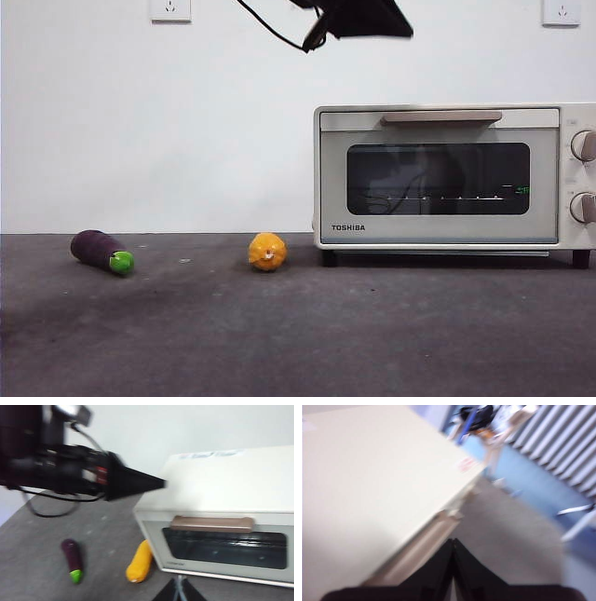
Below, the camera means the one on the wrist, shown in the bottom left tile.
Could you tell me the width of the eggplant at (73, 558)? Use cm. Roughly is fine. 4
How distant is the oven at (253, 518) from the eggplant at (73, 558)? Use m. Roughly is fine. 0.49
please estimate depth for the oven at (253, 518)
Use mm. 407
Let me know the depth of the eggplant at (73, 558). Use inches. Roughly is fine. 27
